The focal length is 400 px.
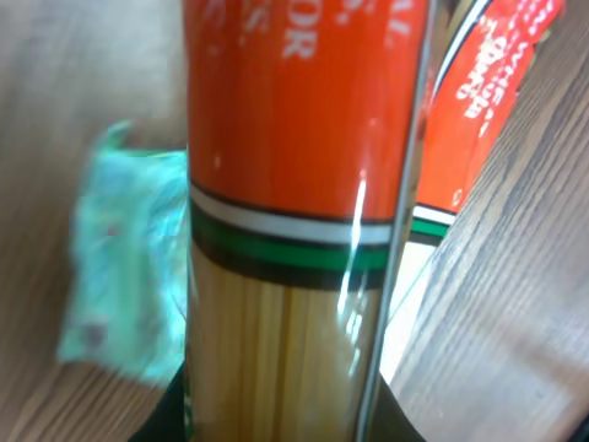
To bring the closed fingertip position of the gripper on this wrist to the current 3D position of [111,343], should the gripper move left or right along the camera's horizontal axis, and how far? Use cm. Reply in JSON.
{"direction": "left", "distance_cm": 8.2}

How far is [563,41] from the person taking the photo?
242 millimetres

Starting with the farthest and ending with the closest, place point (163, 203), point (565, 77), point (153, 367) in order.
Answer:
1. point (565, 77)
2. point (153, 367)
3. point (163, 203)

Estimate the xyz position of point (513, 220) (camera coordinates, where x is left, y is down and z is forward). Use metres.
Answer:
(-0.140, 0.000, 0.264)

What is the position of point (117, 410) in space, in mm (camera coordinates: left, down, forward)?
(102, 109, 220)

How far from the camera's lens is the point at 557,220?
0.901 ft

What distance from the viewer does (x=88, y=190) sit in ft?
0.538

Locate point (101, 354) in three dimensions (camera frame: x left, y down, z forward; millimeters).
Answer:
(98, 67, 194)

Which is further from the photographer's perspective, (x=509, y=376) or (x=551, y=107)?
(x=509, y=376)

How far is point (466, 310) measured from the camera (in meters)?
0.273

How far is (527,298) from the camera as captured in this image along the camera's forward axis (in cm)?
28.5

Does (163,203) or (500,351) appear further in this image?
(500,351)

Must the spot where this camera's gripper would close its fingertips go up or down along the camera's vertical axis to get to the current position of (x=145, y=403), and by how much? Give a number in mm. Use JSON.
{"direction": "down", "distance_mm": 72}

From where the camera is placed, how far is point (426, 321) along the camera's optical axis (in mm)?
265

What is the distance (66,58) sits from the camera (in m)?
0.173

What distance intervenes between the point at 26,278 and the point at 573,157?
329 millimetres

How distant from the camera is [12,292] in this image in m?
0.190

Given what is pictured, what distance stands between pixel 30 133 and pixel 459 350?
28.8cm

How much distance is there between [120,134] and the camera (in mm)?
187

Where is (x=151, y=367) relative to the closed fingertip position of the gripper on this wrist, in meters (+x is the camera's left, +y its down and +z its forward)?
(0.063, 0.039, 0.097)

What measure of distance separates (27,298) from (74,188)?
0.063 meters

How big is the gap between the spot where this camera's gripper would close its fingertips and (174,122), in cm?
13.8

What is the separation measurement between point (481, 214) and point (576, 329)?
0.435ft

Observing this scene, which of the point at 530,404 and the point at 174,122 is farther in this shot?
the point at 530,404

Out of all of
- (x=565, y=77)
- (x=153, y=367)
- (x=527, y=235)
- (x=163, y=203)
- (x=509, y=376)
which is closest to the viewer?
(x=163, y=203)

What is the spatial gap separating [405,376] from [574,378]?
14.8cm

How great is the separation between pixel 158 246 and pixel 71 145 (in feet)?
0.215
